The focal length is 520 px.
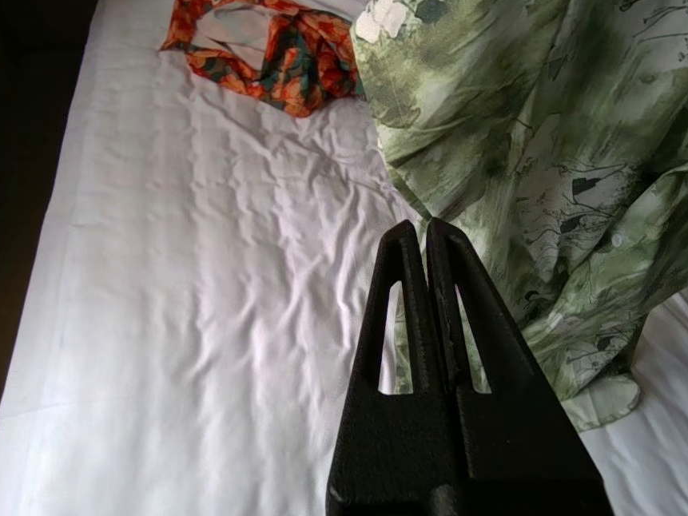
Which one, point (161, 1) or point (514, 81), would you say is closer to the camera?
point (514, 81)

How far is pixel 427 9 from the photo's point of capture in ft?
0.839

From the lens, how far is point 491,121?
0.945 feet

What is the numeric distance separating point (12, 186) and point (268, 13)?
3.783 feet

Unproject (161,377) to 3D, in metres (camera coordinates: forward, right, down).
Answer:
(0.665, -0.232, 0.152)

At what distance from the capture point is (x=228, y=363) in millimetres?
684

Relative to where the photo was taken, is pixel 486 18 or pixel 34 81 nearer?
pixel 486 18

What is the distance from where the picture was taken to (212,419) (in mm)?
636

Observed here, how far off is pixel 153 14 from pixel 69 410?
0.904m

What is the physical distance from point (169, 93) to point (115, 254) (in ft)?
1.290

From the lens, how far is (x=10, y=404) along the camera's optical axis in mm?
639

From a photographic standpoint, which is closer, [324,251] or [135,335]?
[135,335]

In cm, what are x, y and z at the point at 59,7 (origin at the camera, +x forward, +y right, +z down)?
(194.0, -104.1, -92.0)

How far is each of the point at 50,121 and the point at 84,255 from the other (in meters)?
1.341

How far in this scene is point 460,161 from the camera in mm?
304

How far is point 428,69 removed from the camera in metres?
0.267

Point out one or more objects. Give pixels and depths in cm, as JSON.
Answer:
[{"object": "orange floral garment", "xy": [264, 37], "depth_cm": 101.0}]

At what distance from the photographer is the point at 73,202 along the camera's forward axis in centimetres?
83.8
